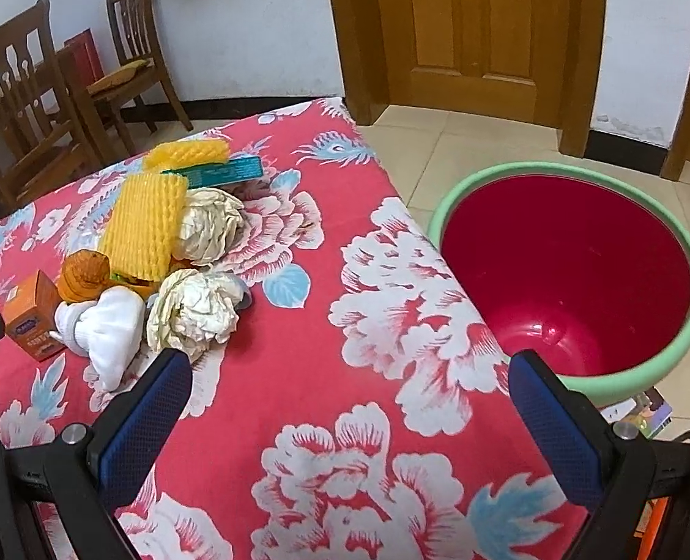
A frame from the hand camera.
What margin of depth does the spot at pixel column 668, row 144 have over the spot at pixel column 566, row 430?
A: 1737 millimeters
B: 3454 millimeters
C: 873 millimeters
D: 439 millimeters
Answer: C
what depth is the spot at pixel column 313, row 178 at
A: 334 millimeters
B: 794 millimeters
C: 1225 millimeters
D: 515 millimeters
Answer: A
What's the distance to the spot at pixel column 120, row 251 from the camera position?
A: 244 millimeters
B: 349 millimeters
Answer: A
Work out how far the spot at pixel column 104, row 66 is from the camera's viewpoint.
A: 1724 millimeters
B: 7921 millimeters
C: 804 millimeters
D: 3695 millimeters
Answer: A
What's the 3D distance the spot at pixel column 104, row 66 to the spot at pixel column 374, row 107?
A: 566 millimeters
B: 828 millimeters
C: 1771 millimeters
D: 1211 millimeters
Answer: C
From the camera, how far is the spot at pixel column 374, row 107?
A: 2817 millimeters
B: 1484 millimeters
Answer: B
